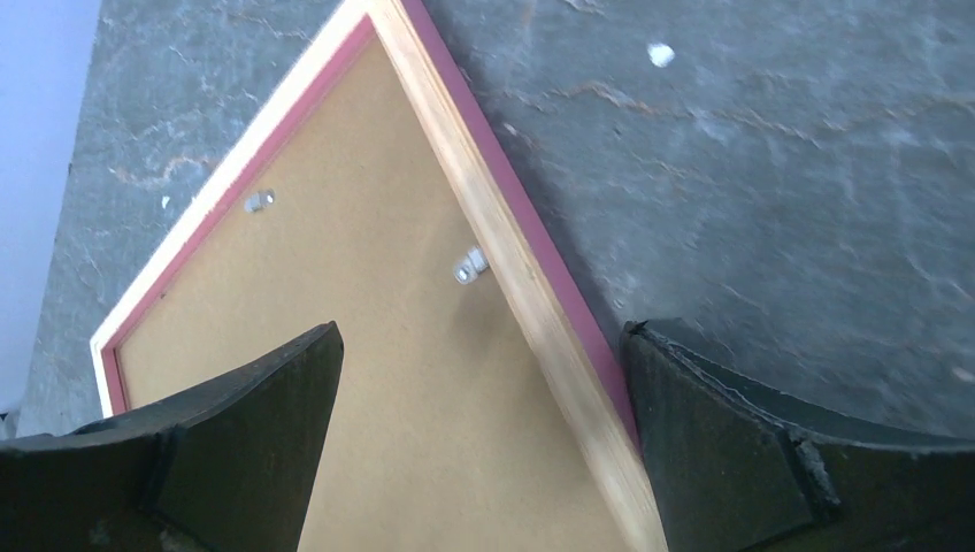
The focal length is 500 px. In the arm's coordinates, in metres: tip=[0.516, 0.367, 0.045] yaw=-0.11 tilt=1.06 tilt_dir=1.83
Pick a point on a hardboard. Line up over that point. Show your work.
Hardboard: pixel (455, 474)
Where the gripper would land: (520, 330)
Gap right in the picture ~ -0.025 m
Gap up in the picture ~ -0.053 m
Picture right, in the arm's axes = (cos(yaw), sin(yaw)) = (cos(-0.11), sin(-0.11)) = (0.994, -0.110)
Picture up, in the arm's axes = (-sin(yaw), cos(yaw)) = (0.110, 0.994)
Move = gap right * picture right + gap up * picture up = -0.025 * (0.994, -0.110) + (-0.053) * (0.110, 0.994) = (-0.031, -0.050) m
New position = tip + move = (0.516, 0.367) + (-0.031, -0.050) = (0.485, 0.317) m
Length of the move = sqrt((-0.031)**2 + (-0.050)**2) = 0.059 m
Already lined up (within 0.02 m)? 0.059 >= 0.02, so no
